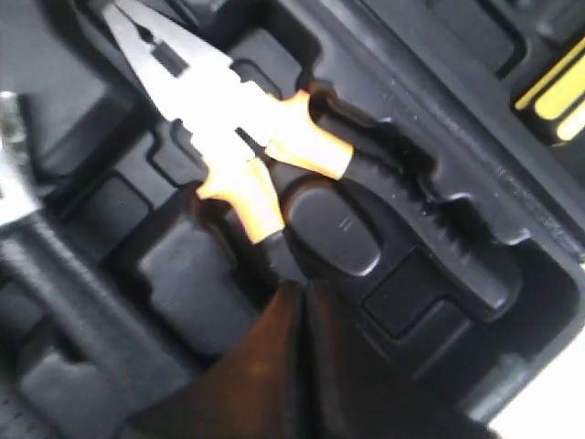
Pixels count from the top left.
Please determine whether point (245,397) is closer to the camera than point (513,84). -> yes
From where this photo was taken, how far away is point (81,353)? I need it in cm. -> 12.3
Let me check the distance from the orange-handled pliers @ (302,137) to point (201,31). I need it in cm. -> 4.3
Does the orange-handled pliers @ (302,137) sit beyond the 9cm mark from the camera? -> yes
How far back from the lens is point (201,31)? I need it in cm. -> 13.4
